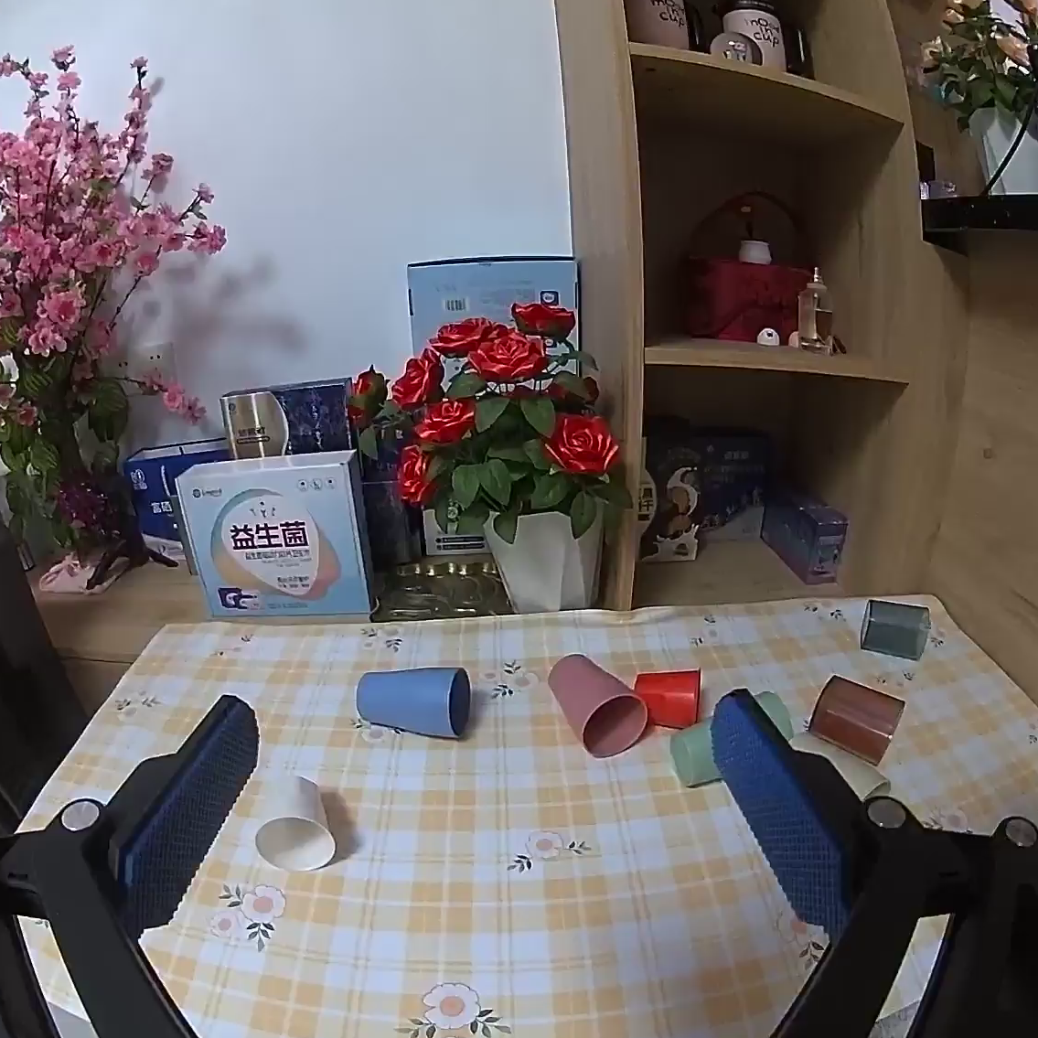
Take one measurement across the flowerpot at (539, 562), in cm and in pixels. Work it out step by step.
Actual size: about 13.7 cm
Opposite edges: (497, 564), (599, 561)
Size in the image = sqrt((599 - 497)^2 + (564 - 561)^2) = 102 px
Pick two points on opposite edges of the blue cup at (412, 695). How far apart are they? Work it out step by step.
Actual size: about 6.4 cm
Opposite edges: (412, 669), (412, 732)
Size in the image = 732 - 669 = 63 px
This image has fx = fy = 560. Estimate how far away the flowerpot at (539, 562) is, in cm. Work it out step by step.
Depth = focal length * actual size / size in the image = 560 * 13.7 / 102 = 75.2 cm
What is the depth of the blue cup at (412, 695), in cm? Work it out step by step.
Depth = focal length * actual size / size in the image = 560 * 6.4 / 63 = 56.9 cm
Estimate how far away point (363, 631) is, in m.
0.751
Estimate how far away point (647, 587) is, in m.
0.876
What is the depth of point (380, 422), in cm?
75.4
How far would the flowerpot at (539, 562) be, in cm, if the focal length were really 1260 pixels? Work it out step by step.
Depth = focal length * actual size / size in the image = 1260 * 13.7 / 102 = 169.2 cm
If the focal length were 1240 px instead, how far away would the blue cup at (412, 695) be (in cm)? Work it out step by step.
Depth = focal length * actual size / size in the image = 1240 * 6.4 / 63 = 126.0 cm
